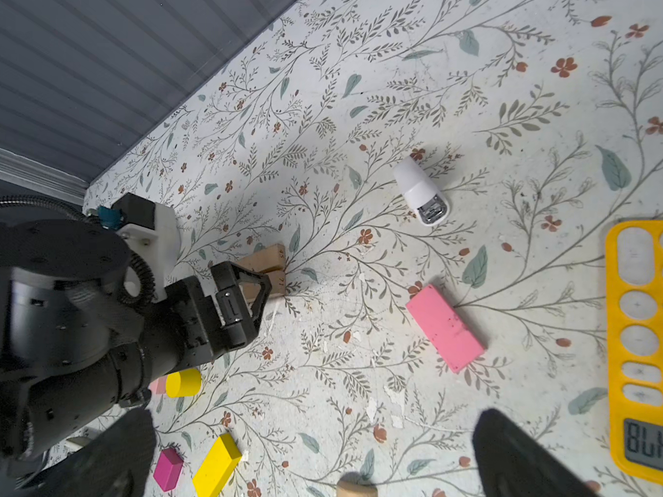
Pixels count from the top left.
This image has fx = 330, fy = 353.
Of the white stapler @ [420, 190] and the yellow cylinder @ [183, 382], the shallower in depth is the white stapler.
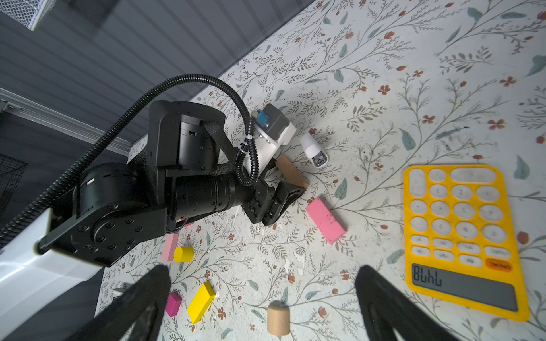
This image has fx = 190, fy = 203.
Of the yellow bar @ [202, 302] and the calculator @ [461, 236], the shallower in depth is the calculator.
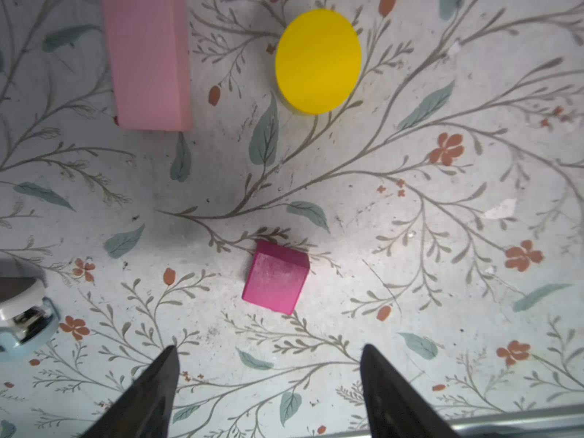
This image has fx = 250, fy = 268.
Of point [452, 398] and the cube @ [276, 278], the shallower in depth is the cube @ [276, 278].
